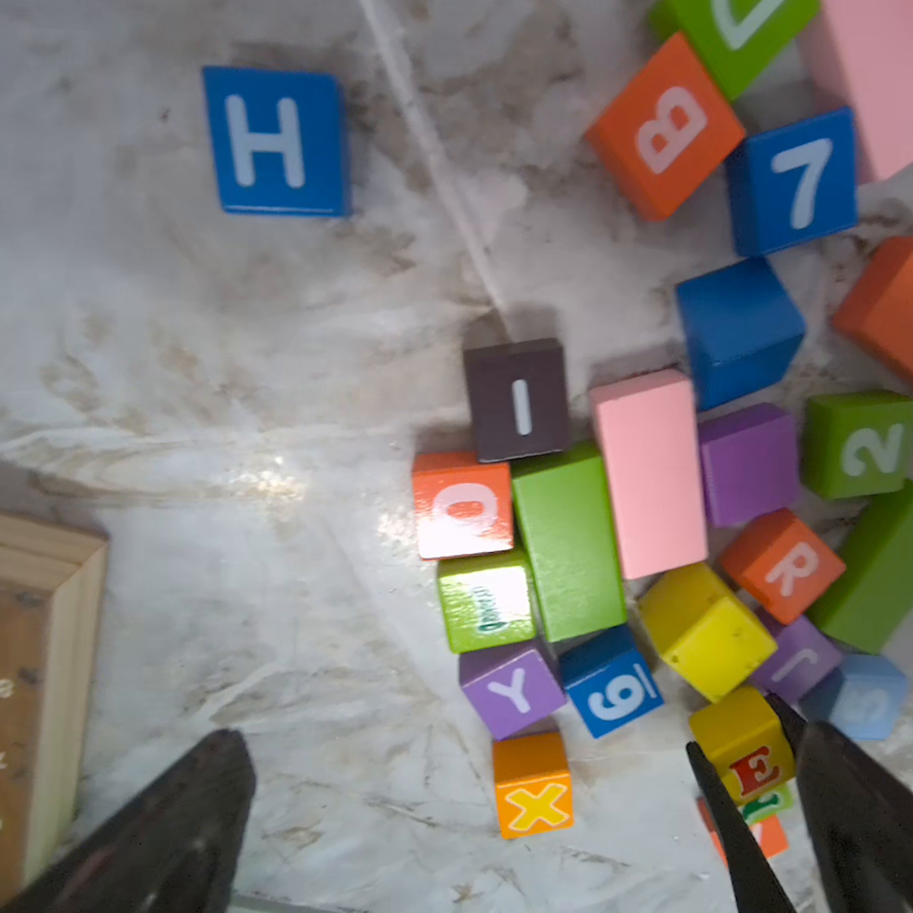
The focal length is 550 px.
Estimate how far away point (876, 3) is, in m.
0.14
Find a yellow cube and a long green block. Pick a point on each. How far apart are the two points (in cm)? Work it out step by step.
Yellow cube: at (710, 636), depth ~ 17.6 cm
Long green block: at (911, 528), depth ~ 19.0 cm
Offset across the image ~ 8.1 cm
Depth offset = 19.0 - 17.6 = 1.4 cm
Total distance = sqrt(offset across the image**2 + depth offset**2) = sqrt(8.1**2 + 1.4**2) = 8.2 cm
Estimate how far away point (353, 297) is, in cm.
15.8
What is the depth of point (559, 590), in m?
0.18
